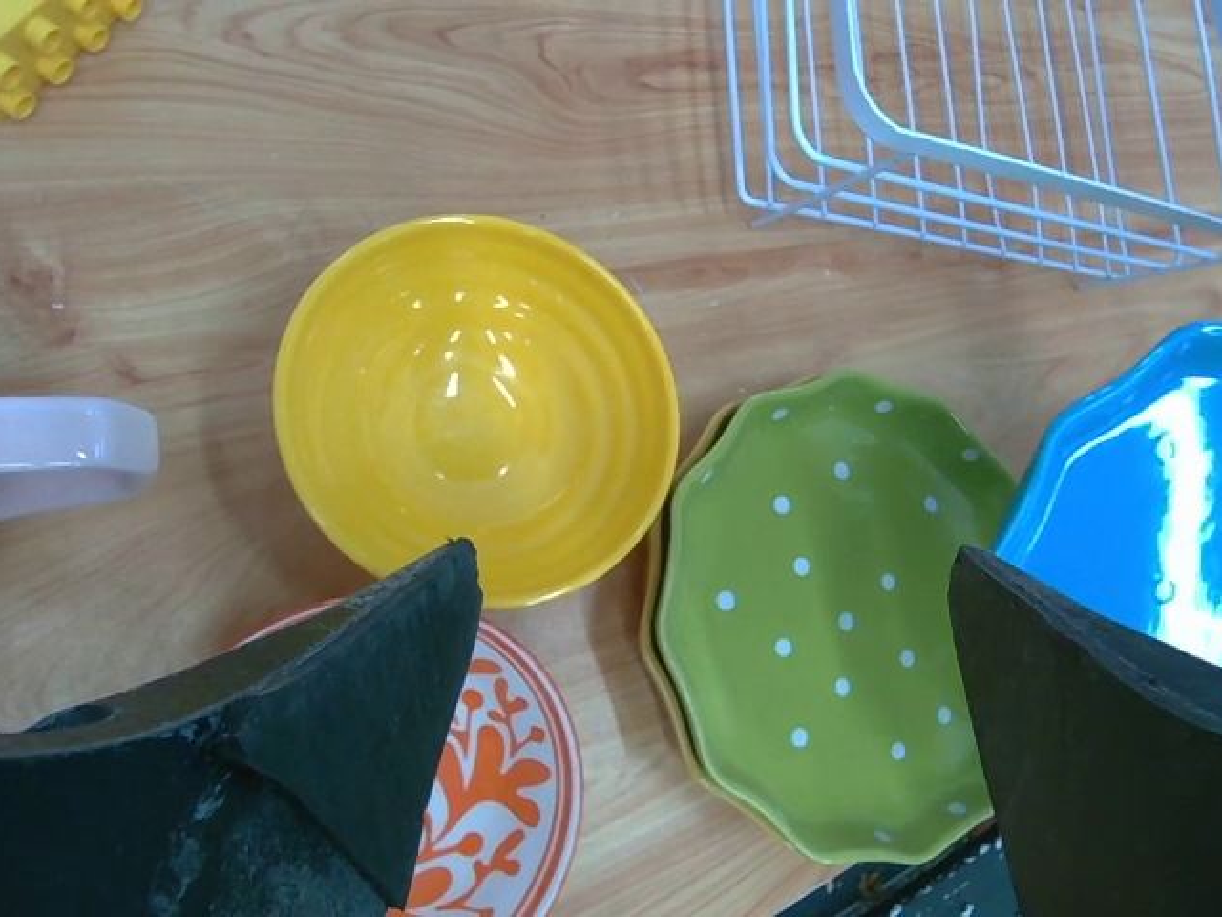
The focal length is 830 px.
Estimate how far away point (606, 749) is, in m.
0.306
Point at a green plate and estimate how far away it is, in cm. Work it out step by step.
Pixel: (823, 612)
Edge pixels: (805, 854), (842, 373)
Size in the image = √((842 - 805)² + (854 - 373)²) = 482 px
Real size ≈ 18.8 cm
Depth = focal length × real size / size in the image = 830 × 18.8 / 482 = 32.4 cm
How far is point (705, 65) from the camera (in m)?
0.387
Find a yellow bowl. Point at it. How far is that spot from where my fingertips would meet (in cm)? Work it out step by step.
Where the fingertips would meet: at (713, 563), depth ≈ 14.9 cm
Yellow bowl: at (470, 402), depth ≈ 28.3 cm
Forward = object depth - fingertip depth = 28.3 - 14.9 = 13.4 cm
Right of the fingertips ≈ -8.5 cm
Down from the fingertips ≈ -4.0 cm
Distance = √(forward² + right² + down²) = √(13.4² + (-8.5)² + (-4.0)²) = 16.4 cm
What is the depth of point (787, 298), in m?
0.387
